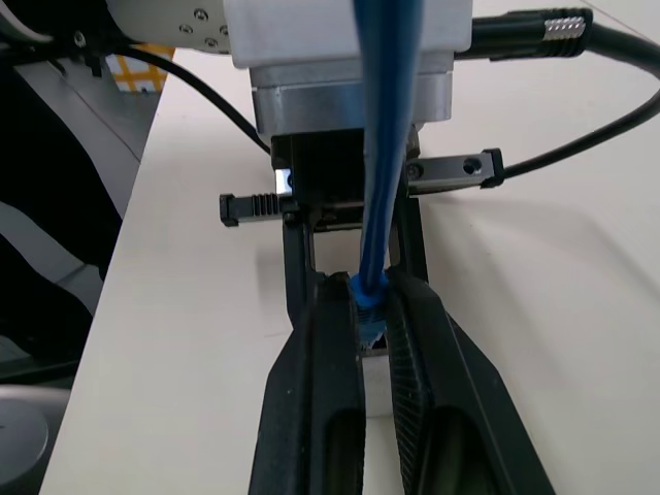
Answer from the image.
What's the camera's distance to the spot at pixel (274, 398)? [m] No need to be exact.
approx. 0.06m
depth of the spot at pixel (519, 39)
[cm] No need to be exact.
approx. 10cm
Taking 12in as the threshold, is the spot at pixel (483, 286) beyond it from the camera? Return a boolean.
false
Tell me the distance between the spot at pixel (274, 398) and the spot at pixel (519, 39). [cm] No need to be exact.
approx. 10cm
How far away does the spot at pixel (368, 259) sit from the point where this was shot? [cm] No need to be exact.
approx. 9cm
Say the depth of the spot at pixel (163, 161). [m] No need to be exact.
approx. 0.26m
